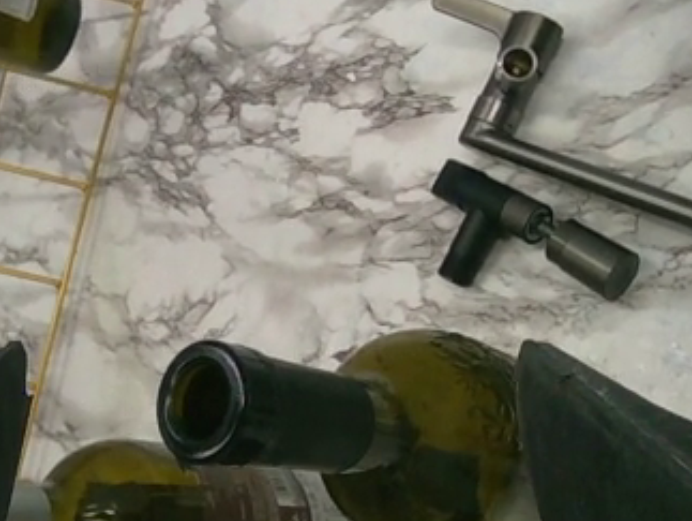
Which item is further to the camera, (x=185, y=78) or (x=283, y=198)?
(x=185, y=78)

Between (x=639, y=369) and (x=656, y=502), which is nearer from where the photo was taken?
(x=656, y=502)

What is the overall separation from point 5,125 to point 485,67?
1.710ft

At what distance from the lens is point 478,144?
1.606 ft

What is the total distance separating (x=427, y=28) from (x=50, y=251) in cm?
38.5

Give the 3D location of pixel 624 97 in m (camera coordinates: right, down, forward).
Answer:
(0.154, -0.091, 0.473)

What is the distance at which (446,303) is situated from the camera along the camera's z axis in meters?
0.50

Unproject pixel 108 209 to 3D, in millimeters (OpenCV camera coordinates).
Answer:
(-201, -43, 699)

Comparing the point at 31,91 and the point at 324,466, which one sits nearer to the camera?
the point at 324,466

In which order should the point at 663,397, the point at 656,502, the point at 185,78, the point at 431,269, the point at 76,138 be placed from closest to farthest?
the point at 656,502 → the point at 663,397 → the point at 431,269 → the point at 185,78 → the point at 76,138

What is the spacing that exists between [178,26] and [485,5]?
1.033ft

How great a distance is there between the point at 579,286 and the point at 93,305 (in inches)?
15.67

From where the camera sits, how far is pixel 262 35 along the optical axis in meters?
0.65

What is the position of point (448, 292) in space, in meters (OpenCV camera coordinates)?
(0.060, 0.019, 0.501)

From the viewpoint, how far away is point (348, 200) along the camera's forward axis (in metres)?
0.56

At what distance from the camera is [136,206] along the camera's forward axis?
680 mm

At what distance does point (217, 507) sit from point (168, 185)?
35.3 centimetres

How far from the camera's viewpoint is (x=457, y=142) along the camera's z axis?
0.53m

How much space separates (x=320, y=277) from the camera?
1.825 feet

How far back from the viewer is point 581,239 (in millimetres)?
438

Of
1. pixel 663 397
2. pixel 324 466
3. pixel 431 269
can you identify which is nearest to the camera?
pixel 324 466

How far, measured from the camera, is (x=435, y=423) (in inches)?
9.97

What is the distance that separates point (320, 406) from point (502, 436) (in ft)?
0.24
